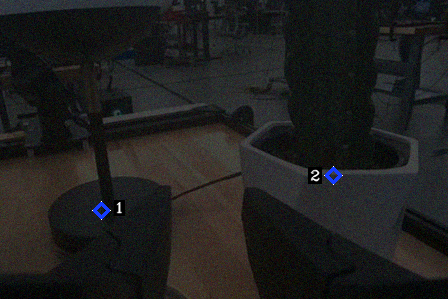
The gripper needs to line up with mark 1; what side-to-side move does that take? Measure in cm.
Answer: left by 10.3
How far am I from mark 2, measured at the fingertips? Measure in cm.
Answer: 16.5
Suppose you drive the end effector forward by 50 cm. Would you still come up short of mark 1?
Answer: Nope
